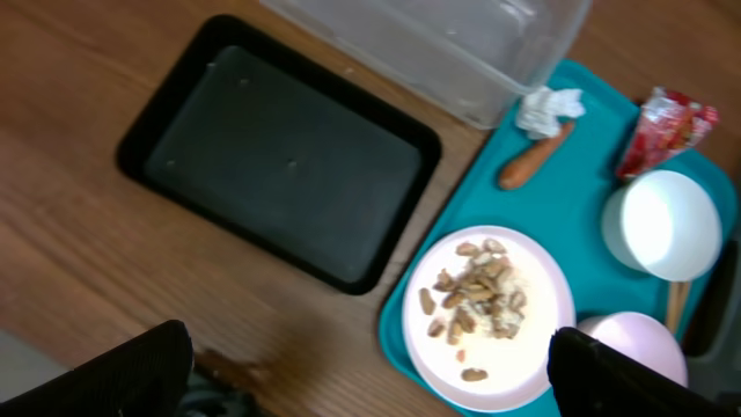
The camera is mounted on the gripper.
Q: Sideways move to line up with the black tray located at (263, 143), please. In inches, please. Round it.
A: 4 to the left
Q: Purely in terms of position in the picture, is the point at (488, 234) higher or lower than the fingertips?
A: higher
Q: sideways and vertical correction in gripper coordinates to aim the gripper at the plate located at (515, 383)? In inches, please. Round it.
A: 6 to the right, 10 down
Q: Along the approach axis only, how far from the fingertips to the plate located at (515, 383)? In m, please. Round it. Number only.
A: 0.20
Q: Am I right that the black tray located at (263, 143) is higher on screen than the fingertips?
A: yes
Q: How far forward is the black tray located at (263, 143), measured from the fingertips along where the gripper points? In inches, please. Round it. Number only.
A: 12
